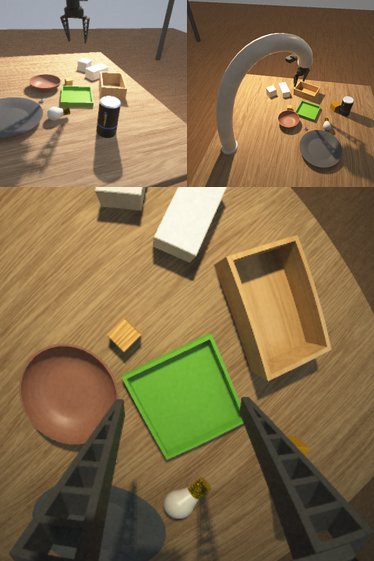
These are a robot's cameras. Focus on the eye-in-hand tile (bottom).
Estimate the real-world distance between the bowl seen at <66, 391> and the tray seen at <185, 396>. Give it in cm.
16.5
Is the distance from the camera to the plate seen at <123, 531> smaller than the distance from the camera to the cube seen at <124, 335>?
no
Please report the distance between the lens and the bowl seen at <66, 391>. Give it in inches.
13.7
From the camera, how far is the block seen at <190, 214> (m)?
0.277
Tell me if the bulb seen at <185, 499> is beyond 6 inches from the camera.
yes
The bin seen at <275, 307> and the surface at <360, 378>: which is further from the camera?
surface at <360, 378>
